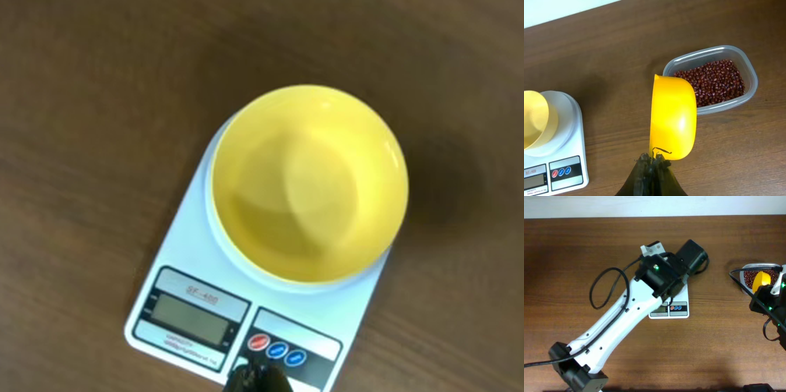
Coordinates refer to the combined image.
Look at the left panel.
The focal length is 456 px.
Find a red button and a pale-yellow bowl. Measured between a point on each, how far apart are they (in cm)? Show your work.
Red button: pixel (259, 343), depth ≈ 32.3 cm
Pale-yellow bowl: pixel (308, 187), depth ≈ 31.2 cm
Difference across the image ≈ 11.5 cm
Depth difference = 32.3 - 31.2 = 1.1 cm
Total distance = √(difference across the image² + depth difference²) = √(11.5² + 1.1²) = 11.6 cm
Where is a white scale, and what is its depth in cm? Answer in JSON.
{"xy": [186, 279], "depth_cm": 31.6}
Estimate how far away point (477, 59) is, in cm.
38.6
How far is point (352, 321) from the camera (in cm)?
33.0
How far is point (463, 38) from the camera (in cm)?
38.5
